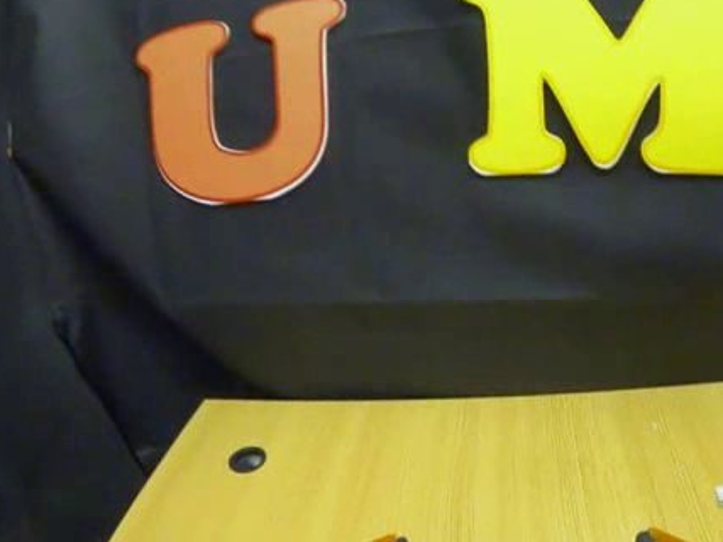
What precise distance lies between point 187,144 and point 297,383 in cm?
25.2

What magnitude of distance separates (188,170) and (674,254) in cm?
39.5

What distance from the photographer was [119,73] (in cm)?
42.7

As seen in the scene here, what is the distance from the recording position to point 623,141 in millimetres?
354

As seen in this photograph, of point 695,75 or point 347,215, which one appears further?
point 347,215

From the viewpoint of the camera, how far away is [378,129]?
393 mm

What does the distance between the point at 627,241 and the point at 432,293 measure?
15.7cm

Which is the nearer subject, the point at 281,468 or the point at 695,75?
the point at 695,75

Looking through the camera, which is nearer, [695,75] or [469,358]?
[695,75]

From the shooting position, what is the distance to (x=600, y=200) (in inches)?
14.85

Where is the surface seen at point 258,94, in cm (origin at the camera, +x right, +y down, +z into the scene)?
(-8.6, -15.2, 40.6)

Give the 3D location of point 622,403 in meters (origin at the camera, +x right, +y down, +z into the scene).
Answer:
(0.211, 0.124, 0.412)

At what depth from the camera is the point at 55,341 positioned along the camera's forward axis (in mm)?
534

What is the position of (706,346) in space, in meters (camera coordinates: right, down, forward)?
(0.286, 0.068, 0.401)

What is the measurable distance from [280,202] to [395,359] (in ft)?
0.573

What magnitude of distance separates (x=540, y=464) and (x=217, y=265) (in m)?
0.317

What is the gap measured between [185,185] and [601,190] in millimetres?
327

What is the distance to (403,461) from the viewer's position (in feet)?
1.336

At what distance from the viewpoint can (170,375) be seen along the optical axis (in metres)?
0.520

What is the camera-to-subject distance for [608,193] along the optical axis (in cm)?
37.3

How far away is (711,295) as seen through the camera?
0.389 metres
